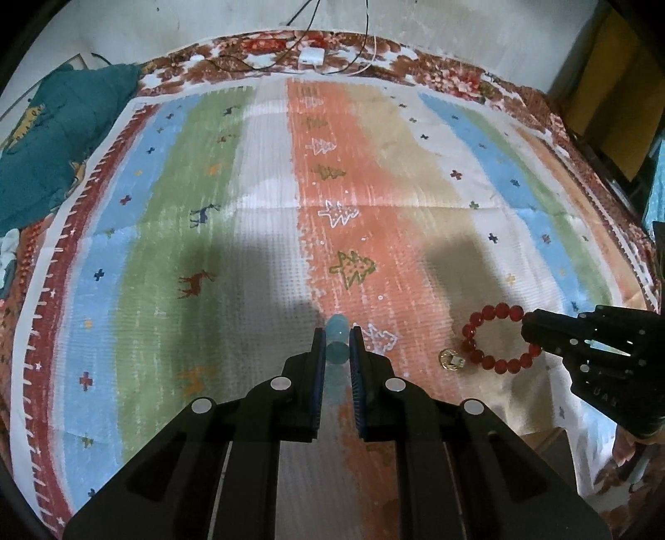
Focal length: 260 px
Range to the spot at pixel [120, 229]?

215 millimeters

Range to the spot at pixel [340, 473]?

142 millimeters

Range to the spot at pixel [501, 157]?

406 millimeters

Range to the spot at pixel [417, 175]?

318 millimeters

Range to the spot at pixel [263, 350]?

183 millimeters

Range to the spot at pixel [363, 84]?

470 millimeters

